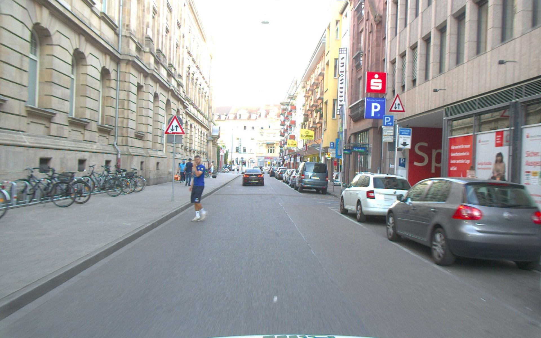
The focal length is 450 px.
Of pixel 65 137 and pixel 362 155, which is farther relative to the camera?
pixel 362 155

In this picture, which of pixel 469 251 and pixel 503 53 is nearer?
pixel 469 251

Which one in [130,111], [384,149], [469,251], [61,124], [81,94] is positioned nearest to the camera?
[469,251]

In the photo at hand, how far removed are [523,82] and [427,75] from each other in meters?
8.62

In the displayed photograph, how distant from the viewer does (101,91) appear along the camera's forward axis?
23.0 meters

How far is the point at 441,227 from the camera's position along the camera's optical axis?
7.75 metres

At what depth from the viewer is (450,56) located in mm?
18754

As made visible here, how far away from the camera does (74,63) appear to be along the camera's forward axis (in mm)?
19588

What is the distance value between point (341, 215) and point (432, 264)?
7300mm

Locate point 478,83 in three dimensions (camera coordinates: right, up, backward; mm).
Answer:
(7267, 2816, -16259)

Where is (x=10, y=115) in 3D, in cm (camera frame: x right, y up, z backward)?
(-797, 145, -1369)

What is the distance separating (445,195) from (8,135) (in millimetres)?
12228

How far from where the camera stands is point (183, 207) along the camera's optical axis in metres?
15.7

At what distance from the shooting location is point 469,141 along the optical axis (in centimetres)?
1693

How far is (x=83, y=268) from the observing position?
6.59 metres

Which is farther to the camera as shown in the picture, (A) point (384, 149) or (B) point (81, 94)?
(A) point (384, 149)

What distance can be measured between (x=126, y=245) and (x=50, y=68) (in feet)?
34.9

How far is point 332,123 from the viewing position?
43878 millimetres

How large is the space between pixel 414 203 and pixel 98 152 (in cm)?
1588

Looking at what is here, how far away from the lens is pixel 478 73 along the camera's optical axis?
16.3 meters

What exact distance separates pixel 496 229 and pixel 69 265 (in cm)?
644

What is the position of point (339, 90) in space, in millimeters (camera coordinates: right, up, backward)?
(5666, 6410, -40190)

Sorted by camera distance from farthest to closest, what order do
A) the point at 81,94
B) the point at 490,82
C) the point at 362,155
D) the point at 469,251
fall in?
the point at 362,155, the point at 81,94, the point at 490,82, the point at 469,251
